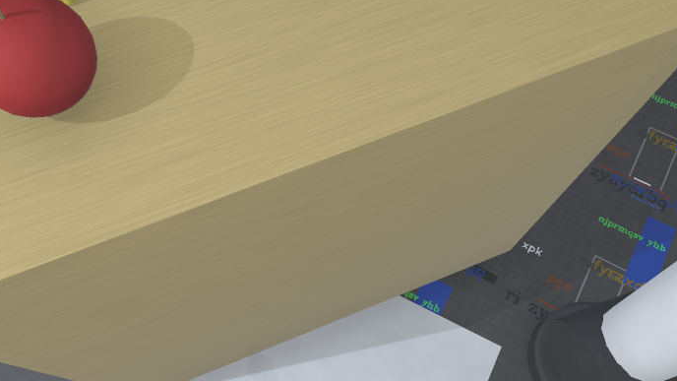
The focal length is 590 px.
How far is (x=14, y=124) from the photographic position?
0.998 feet

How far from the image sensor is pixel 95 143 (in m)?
0.300

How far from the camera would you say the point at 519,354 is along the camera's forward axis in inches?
27.27

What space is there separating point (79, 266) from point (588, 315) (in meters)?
0.477

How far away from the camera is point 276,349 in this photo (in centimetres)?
69.0

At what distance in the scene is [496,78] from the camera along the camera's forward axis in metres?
0.318

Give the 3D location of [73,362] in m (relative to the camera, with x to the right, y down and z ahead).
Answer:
(-0.199, 0.129, 0.434)

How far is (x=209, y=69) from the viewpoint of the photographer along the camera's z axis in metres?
0.319

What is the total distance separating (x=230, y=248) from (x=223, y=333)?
0.210 metres

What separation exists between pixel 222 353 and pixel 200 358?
29 millimetres

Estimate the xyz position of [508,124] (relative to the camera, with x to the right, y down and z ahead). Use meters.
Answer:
(0.101, -0.039, 0.358)

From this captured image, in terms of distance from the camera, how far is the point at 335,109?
309mm

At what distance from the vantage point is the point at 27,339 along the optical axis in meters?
0.353

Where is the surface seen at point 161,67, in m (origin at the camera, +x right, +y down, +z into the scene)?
(-0.096, -0.067, 0.319)

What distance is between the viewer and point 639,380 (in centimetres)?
54.5
